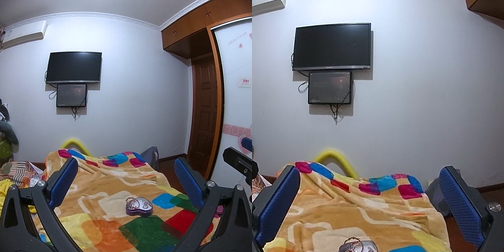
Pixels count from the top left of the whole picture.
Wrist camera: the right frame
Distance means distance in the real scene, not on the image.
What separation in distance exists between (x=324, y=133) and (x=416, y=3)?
62.62 inches

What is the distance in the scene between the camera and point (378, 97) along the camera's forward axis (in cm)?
163.6

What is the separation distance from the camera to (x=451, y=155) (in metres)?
1.72

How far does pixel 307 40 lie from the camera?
1484 millimetres

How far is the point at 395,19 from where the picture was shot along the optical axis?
155.9cm

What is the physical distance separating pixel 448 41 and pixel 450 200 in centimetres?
184.3

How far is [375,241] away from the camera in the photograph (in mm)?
459

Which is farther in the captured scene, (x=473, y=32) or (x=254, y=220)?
(x=473, y=32)

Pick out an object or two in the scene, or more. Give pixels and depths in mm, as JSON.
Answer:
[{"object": "purple heart-shaped jewelry box", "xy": [359, 251], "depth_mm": 392}, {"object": "colourful checked blanket", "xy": [326, 208], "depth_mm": 582}]

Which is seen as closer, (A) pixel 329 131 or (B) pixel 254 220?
(B) pixel 254 220

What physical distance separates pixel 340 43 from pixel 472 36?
1.36 meters

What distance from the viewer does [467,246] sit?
3.386ft

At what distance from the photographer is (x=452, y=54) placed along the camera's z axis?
1.61m

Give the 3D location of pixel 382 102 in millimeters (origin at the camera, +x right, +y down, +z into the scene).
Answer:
(40, -213, 1641)

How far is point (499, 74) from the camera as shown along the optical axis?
1649 millimetres

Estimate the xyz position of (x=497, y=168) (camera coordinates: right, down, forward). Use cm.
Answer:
(139.2, 50.4, 177.8)

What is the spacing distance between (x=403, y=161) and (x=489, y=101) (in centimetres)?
110.0

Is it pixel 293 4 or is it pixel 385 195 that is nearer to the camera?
pixel 385 195
